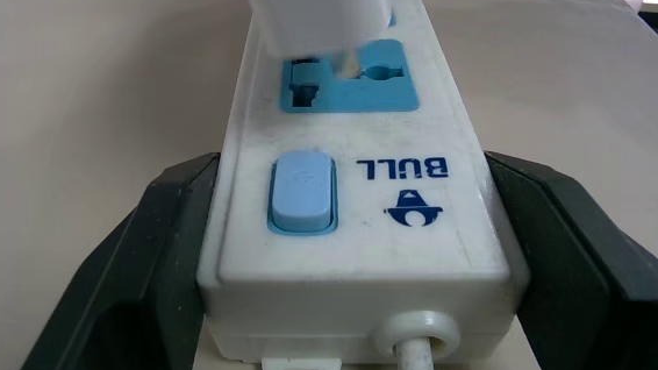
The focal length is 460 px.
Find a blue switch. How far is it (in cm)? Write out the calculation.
Position in the image: (302, 179)
Edge pixels: (271, 192), (334, 192)
Size in pixels = 334 - 271 = 63 px
Actual size ≈ 1.2 cm
Depth = focal length · actual size / size in pixels = 460 · 1.2 / 63 = 8.8 cm
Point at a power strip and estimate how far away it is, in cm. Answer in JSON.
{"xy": [416, 255], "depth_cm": 7.8}
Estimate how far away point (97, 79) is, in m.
0.170
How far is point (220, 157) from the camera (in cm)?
10.2
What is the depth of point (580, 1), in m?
0.229
